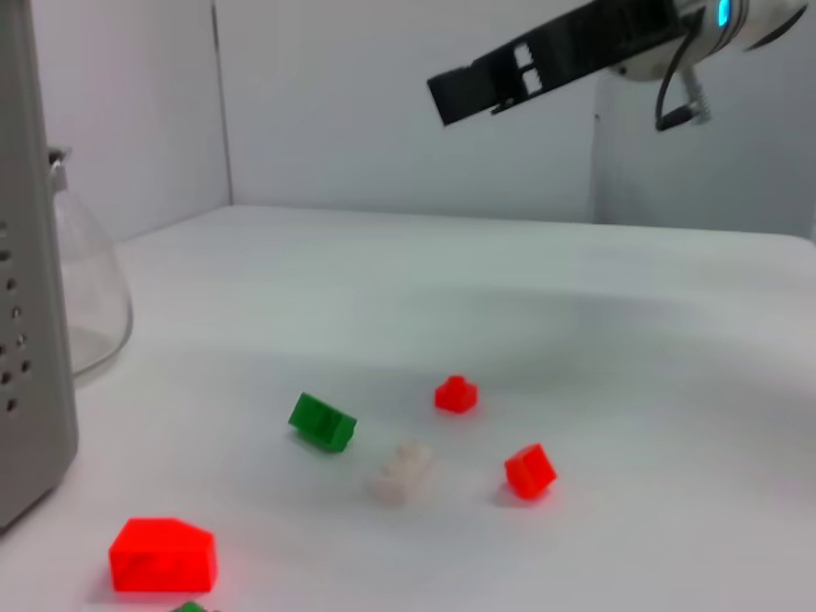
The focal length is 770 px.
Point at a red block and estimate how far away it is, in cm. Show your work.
Pixel: (160, 555)
Opposite edges: (110, 555), (214, 555)
Size in the image = 214 - 110 = 104 px
Real size ≈ 3.3 cm
Distance = focal length * real size / size in the image = 770 * 3.3 / 104 = 24.4 cm
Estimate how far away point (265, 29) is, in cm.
81.3
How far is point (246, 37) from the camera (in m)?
0.820
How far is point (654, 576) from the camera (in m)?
0.259
